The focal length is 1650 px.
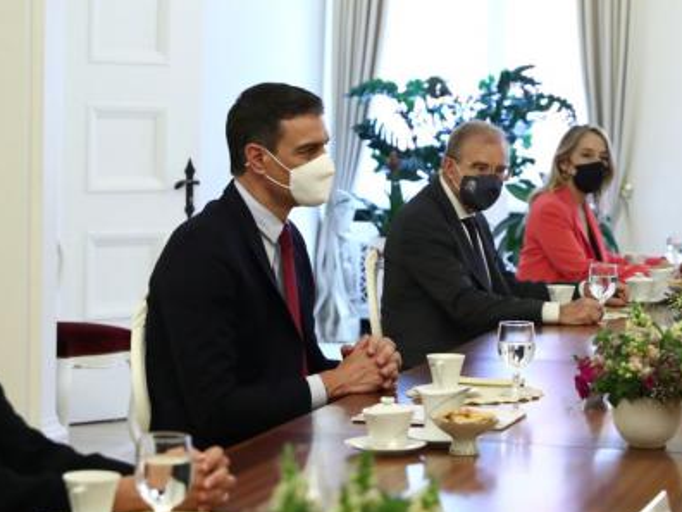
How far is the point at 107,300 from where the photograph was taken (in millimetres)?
7411

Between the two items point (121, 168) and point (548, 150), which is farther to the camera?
point (548, 150)

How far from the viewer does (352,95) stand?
30.7 ft

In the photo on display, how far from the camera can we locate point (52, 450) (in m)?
2.70

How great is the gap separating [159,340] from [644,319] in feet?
3.23

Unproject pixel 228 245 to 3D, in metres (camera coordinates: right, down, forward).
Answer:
(-0.23, -0.02, 3.41)

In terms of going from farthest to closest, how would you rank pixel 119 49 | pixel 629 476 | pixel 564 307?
1. pixel 119 49
2. pixel 564 307
3. pixel 629 476

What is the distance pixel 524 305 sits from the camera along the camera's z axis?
469 cm

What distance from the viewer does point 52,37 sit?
18.8 ft

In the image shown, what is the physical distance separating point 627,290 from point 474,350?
110cm

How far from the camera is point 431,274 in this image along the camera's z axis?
4.77m

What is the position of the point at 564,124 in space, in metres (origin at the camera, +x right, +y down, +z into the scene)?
(1.27, -0.75, 9.42)

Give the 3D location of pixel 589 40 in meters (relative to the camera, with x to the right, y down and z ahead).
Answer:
(1.36, -1.18, 9.04)

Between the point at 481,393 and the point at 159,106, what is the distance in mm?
4308

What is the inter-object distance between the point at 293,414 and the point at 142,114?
14.2 feet

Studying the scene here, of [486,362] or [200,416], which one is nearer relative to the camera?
[200,416]

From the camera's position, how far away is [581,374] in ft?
10.4

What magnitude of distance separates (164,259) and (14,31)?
247 centimetres

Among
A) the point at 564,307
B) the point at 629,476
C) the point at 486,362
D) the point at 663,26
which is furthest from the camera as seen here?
the point at 663,26

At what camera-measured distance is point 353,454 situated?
109 inches

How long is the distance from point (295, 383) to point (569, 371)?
0.77 meters

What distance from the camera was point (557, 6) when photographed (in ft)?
31.1

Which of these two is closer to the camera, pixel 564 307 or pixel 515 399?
pixel 515 399
